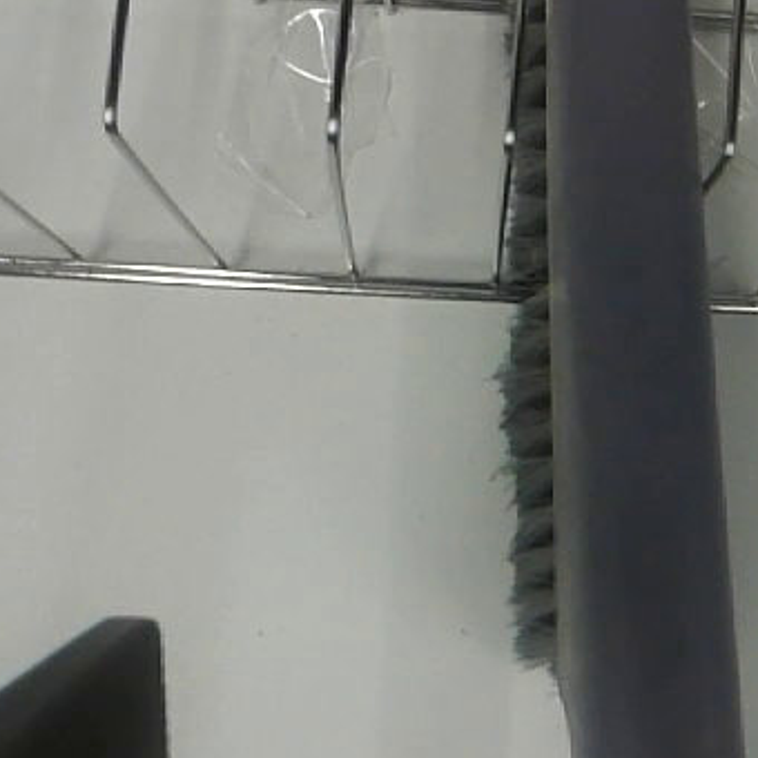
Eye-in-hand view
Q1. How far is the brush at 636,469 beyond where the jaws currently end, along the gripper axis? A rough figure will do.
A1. 3 inches

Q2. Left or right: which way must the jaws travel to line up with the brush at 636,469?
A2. Right

